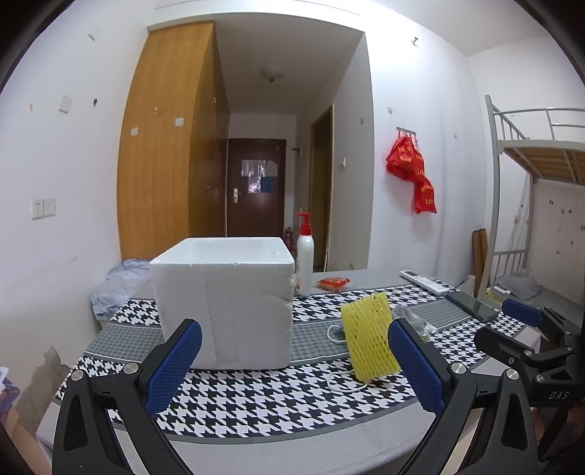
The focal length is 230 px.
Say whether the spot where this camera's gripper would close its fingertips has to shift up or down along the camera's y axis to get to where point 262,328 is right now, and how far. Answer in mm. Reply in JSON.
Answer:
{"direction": "down", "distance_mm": 59}

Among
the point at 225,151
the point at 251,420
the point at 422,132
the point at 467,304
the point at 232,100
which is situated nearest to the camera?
the point at 251,420

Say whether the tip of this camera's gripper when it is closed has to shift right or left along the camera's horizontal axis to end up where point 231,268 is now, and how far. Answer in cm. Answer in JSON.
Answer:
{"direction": "left", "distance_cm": 7.0}

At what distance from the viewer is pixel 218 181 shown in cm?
278.5

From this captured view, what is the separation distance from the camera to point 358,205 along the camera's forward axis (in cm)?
171.5

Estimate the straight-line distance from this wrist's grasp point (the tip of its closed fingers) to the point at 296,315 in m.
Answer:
0.334

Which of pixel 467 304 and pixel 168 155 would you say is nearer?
pixel 467 304

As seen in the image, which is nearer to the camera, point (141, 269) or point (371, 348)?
point (371, 348)

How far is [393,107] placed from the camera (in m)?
1.350

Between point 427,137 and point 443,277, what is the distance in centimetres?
130.8

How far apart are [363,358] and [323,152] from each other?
2.924 meters

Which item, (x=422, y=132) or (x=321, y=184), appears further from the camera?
(x=321, y=184)

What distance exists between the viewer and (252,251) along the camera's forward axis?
400mm

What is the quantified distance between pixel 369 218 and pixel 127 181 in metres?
1.782

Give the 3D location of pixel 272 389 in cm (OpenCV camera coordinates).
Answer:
(-2.8, 17.7, 25.5)

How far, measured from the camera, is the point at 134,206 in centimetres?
127.4

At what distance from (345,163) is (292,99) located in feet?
6.297

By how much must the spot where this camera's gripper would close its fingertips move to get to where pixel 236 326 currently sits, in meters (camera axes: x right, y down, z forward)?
(-0.071, 0.055, 0.133)

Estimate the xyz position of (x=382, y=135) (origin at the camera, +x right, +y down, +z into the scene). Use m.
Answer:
(0.650, -0.867, 1.393)

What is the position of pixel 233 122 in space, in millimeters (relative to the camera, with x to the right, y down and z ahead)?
(-1099, -2363, 3453)

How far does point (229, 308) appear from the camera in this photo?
25.7 cm

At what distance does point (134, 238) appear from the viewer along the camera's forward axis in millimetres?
1326

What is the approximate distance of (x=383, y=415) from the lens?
0.202 meters

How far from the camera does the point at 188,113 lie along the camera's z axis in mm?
1193

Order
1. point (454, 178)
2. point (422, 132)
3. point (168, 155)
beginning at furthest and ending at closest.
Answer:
point (454, 178) > point (422, 132) > point (168, 155)

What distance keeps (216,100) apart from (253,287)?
2.550 m

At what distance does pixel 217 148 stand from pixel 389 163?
2074 millimetres
